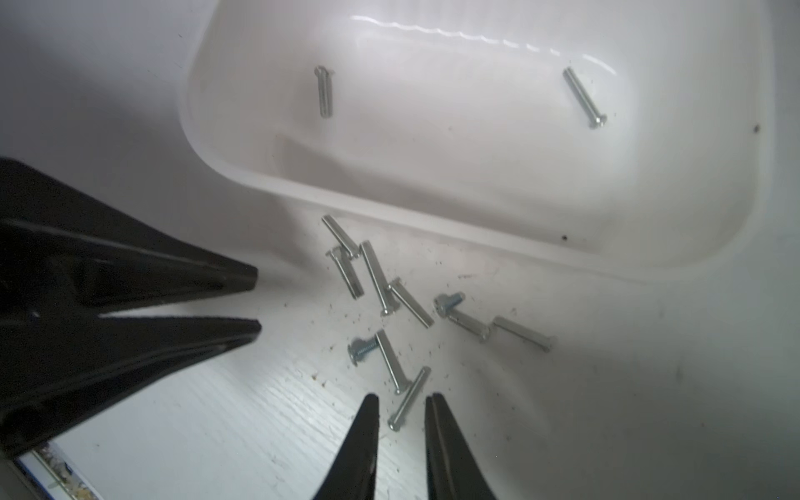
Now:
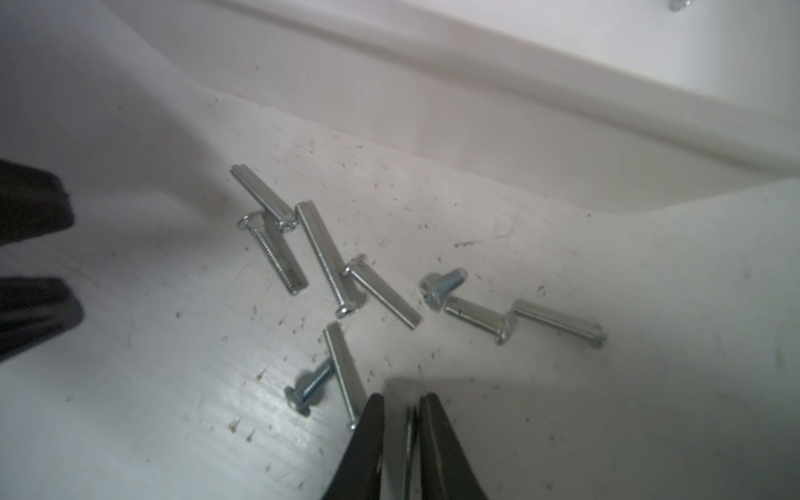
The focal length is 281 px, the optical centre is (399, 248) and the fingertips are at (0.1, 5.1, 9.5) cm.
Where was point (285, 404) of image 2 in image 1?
[345, 366]
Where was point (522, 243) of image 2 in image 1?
[503, 279]
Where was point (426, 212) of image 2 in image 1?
[441, 253]
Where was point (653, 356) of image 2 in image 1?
[586, 361]
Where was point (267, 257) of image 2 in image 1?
[341, 274]
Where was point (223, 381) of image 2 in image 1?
[310, 348]
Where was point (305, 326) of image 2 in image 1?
[360, 320]
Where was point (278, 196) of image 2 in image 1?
[350, 237]
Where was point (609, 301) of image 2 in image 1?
[558, 322]
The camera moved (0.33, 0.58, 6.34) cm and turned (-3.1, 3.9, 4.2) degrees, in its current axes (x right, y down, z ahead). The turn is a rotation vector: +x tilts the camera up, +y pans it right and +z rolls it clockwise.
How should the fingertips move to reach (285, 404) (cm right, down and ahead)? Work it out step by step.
Match in image 1: (345, 366)
Lens distortion: small
With the camera's turn undone = (345, 366) rotated by (3.1, -3.9, -4.2) degrees = (335, 354)
Parallax in x = 335 - 285 = 50 px
Pixels from centre = 335 - 399 = -64 px
Depth = (focal length * move right - pixels from centre * move ahead) / parallax = (281 * 0.33 - (-64) * 6.34) / 50 = (92.73 - (-405.76)) / 50 = 498.49 / 50 = 10.0 cm
Right of the camera: about -4.1 cm
Down from the camera: about 5.2 cm
Offset = (right, down, depth) - fingertips = (-4.1, 5.2, 10.0) - (0.1, 5.1, 9.5) = (-4.2, 0.1, 0.5) cm
Between the fingers? maybe
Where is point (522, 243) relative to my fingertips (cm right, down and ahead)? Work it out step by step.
Match in image 1: (503, 279)
Lens distortion: small
With the camera's turn undone = (503, 279) rotated by (3.1, -3.9, -4.2) degrees = (483, 256)
Parallax in x = 483 - 522 = -39 px
Pixels from centre = 483 - 399 = 84 px
Depth = (focal length * move right - pixels from centre * move ahead) / parallax = (281 * 0.33 - 84 * 6.34) / (-39) = (92.73 - 532.56) / (-39) = -439.83 / (-39) = 11.3 cm
Right of the camera = (x - centre x) * depth / focal length = (522 - 399) * 11.3 / 281 = 4.9 cm
Down from the camera = (y - centre y) * depth / focal length = (243 - 248) * 11.3 / 281 = -0.2 cm
Offset = (right, down, depth) - fingertips = (4.9, -0.2, 11.3) - (0.1, 5.1, 9.5) = (4.8, -5.3, 1.8) cm
Between the fingers? no
